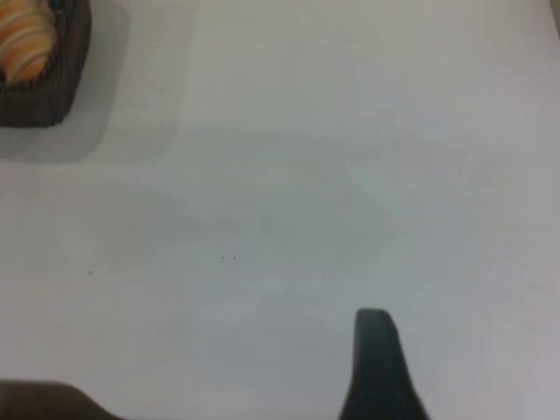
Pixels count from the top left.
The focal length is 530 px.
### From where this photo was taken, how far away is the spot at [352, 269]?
44.8 cm.

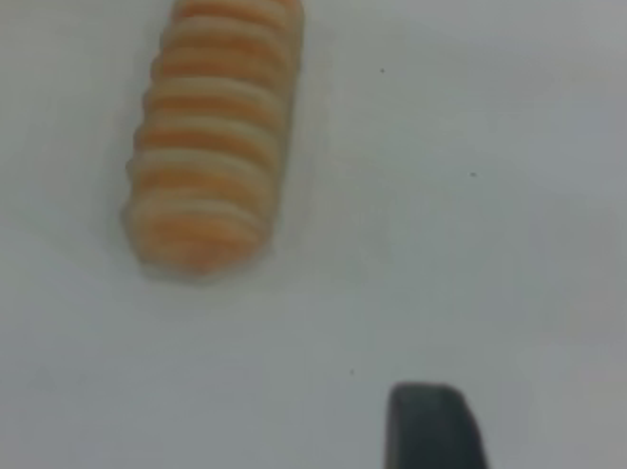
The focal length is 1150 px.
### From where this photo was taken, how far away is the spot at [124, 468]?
45.1 cm.

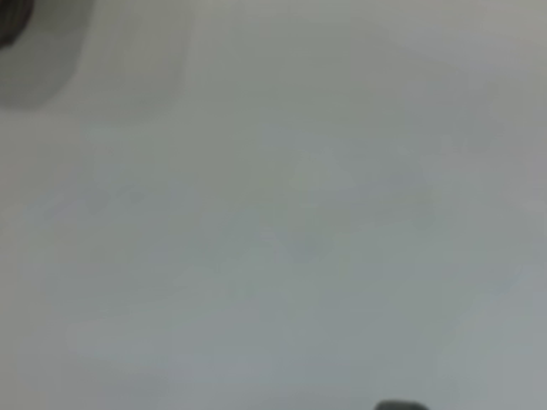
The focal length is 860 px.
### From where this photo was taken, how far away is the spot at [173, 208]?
50.7 cm.

